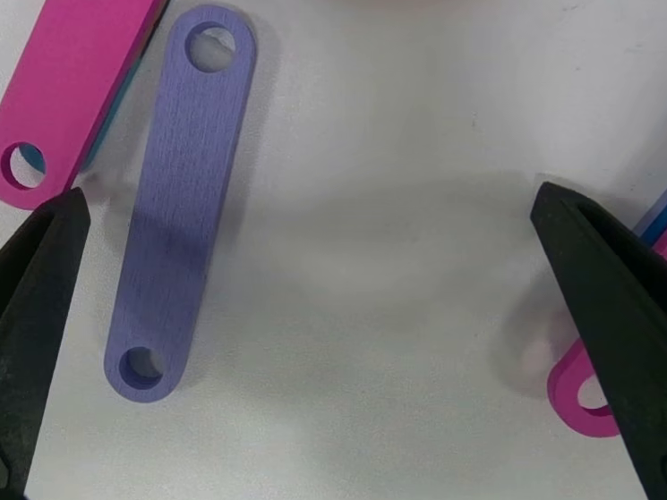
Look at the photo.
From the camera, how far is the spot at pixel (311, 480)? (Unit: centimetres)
14.3
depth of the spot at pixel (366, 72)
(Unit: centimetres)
12.5
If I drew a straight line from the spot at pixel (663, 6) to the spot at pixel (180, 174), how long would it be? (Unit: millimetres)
108
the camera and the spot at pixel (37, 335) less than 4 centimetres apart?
no
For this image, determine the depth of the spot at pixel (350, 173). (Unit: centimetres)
12.9
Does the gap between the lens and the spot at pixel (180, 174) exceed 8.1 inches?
no
